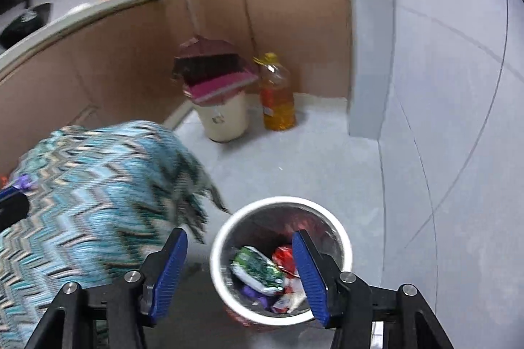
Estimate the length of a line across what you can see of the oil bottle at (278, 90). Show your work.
True size ~ 13.5 cm
Edges: (259, 94), (290, 89)
Apparent size = sqrt((290 - 259)**2 + (94 - 89)**2) = 31 px
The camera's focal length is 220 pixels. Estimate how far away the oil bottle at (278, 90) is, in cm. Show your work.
Depth = focal length * true size / apparent size = 220 * 13.5 / 31 = 95.8 cm
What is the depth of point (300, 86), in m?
1.021
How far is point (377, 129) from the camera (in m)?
0.816
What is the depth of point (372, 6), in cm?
47.1
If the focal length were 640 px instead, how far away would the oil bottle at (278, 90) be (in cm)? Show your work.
Depth = focal length * true size / apparent size = 640 * 13.5 / 31 = 278.7 cm
